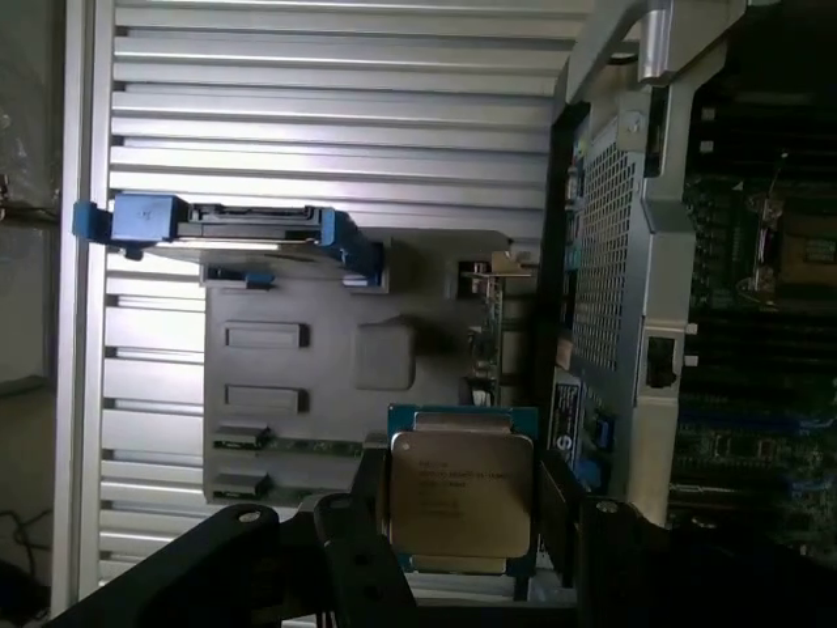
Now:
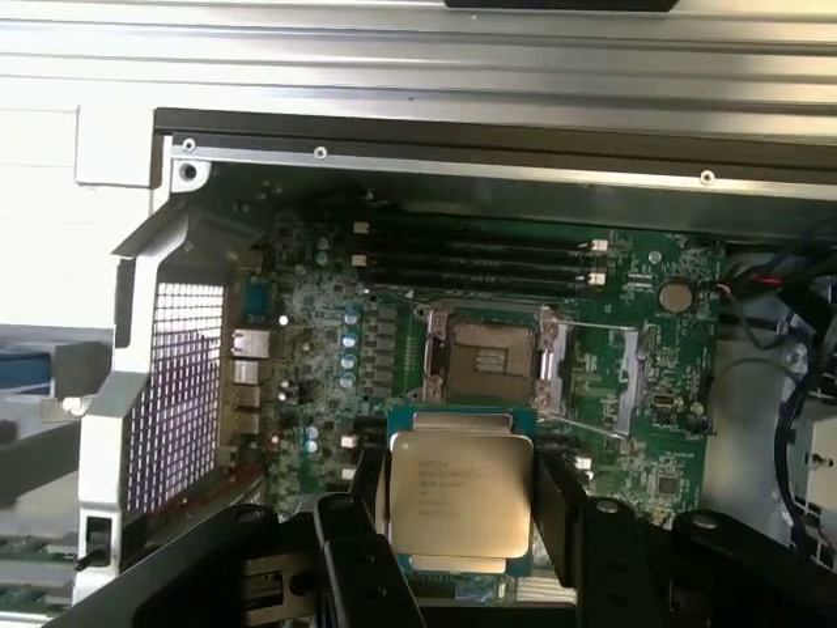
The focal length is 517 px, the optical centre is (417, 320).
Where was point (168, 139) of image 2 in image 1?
out of view
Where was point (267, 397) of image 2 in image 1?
hidden
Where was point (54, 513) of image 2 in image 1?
[354, 413]
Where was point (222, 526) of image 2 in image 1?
on the gripper
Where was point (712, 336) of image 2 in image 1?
out of view
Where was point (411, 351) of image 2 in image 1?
[738, 242]
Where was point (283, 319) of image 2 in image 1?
hidden
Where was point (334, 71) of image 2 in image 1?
out of view
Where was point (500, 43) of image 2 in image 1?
out of view
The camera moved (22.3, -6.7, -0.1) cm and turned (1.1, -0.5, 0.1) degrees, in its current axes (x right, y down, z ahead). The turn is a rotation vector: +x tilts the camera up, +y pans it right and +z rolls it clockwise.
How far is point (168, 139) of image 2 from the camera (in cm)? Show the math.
In image 1: out of view, so can't triangulate
Depth ≈ 19.5 cm
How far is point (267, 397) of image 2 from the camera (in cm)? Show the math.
In image 1: hidden, so can't triangulate
Depth ≈ 34.2 cm
